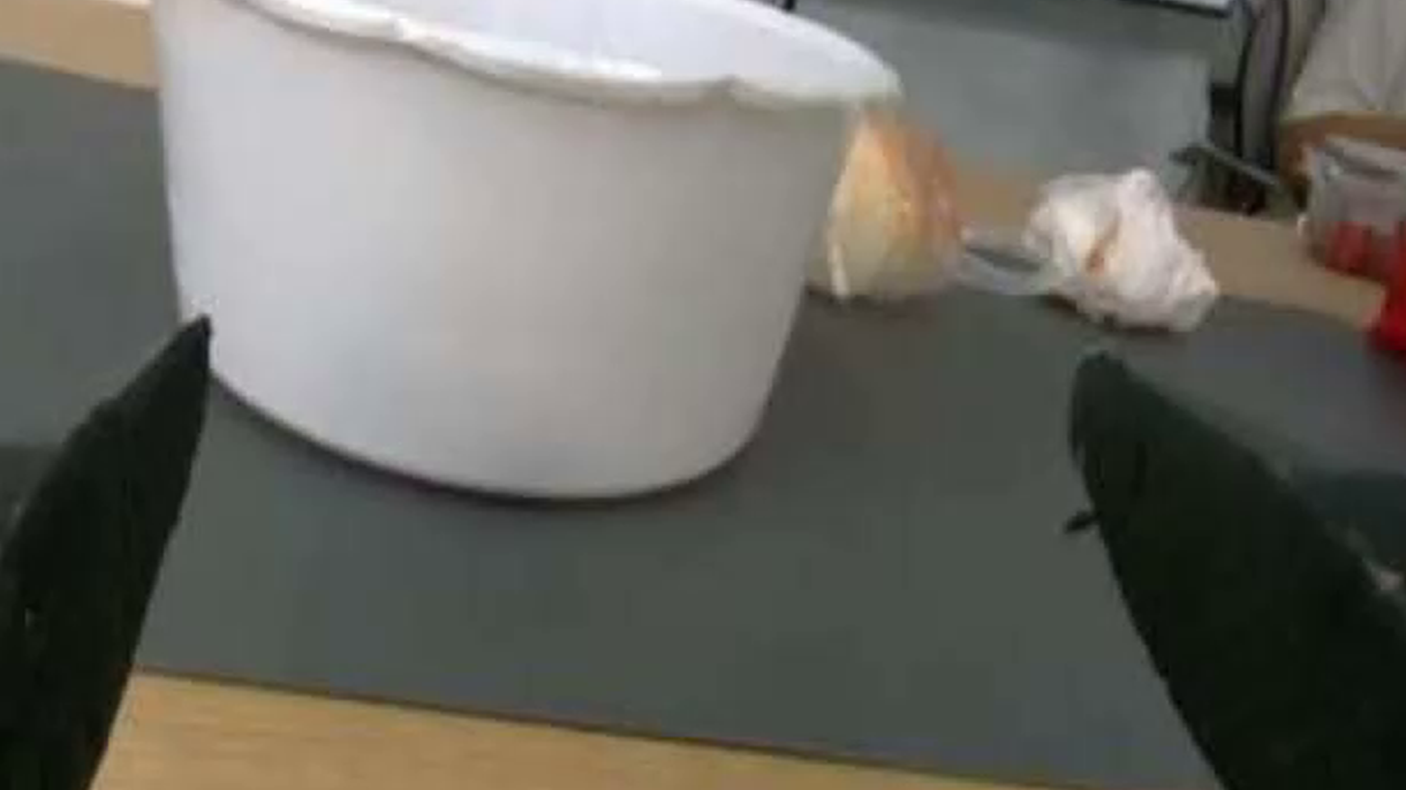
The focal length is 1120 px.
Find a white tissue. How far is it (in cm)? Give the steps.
Pixel: (1123, 263)
Opposite edges: (1059, 291), (1177, 223)
Span in the image = √((1177 − 1059)² + (291 − 223)²) = 136 px
Actual span ≈ 6.3 cm
Depth = focal length × actual span / span in the image = 1120 × 6.3 / 136 = 51.9 cm
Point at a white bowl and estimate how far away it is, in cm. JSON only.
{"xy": [501, 187], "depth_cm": 24.6}
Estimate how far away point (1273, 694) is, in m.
0.099
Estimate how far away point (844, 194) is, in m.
0.465
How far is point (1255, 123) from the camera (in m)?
2.035
